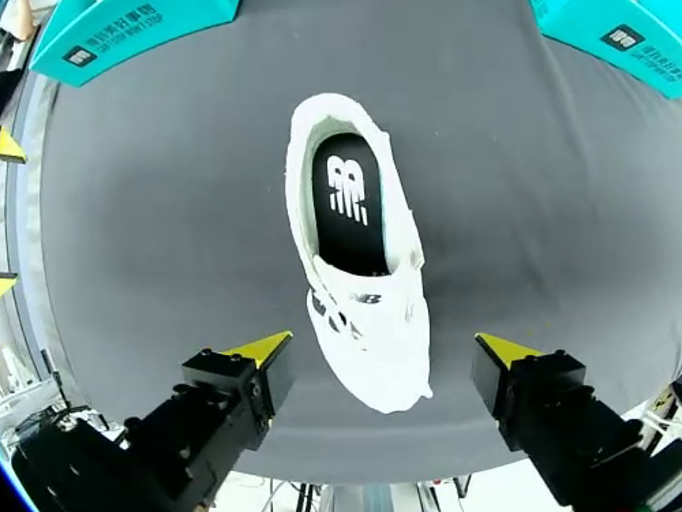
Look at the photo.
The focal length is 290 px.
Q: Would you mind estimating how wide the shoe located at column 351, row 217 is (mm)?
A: roughly 78 millimeters
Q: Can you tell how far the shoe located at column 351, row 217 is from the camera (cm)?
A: roughly 23.8 centimeters
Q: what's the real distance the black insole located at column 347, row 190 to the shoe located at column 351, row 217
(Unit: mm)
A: roughly 23 millimeters
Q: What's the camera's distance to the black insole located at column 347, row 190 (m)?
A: roughly 0.234 meters
